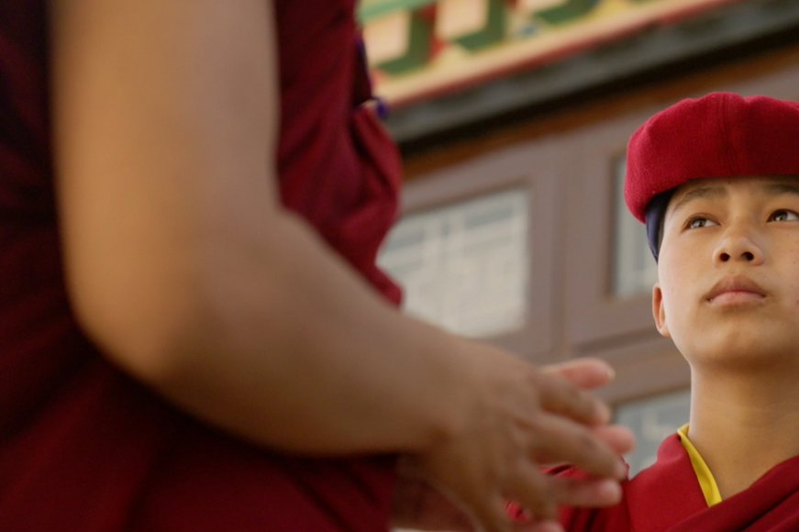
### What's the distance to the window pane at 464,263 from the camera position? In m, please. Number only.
3.38

